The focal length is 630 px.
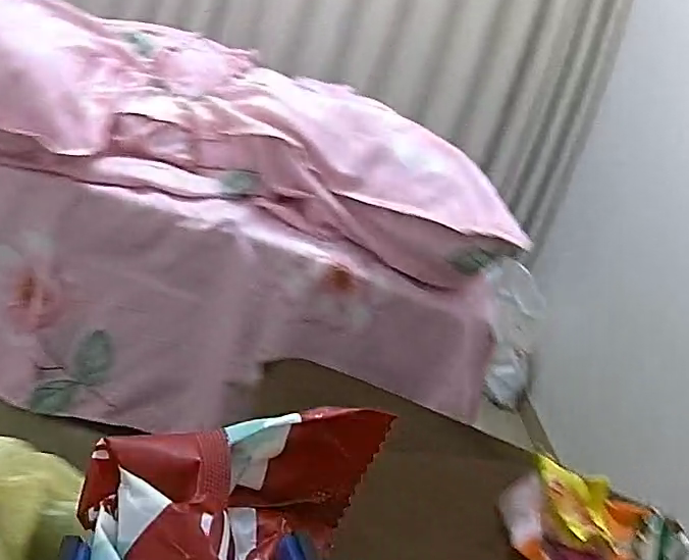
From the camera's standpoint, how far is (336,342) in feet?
1.991

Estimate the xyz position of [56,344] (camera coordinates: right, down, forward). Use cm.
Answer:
(-29.8, 6.2, 60.1)

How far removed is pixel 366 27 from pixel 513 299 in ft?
3.600

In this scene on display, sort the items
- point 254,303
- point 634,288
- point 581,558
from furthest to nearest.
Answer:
point 634,288 → point 254,303 → point 581,558

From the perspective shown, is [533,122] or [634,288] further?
[533,122]

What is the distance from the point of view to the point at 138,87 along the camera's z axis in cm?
65.3

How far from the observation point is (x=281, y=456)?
133 mm

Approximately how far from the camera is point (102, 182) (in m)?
0.568

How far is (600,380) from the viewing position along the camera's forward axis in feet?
5.523

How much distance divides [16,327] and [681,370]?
4.587 feet

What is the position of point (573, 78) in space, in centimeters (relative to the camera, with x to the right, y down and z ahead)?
(92.3, -80.4, 226.2)

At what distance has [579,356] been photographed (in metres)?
1.853

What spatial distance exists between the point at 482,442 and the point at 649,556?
0.226m

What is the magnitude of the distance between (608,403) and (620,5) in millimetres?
1561

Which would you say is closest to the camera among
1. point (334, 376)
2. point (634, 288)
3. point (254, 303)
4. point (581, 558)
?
point (581, 558)

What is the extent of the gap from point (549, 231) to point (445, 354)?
6.302ft

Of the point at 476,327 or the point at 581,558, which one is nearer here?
the point at 581,558

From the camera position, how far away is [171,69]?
853 mm

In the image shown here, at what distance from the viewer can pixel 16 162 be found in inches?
21.41

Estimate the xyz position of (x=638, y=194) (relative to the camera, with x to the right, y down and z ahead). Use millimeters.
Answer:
(932, -299, 1807)

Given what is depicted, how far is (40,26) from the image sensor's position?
0.553m

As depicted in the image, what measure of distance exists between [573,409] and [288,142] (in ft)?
4.796

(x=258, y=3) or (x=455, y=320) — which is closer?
(x=455, y=320)
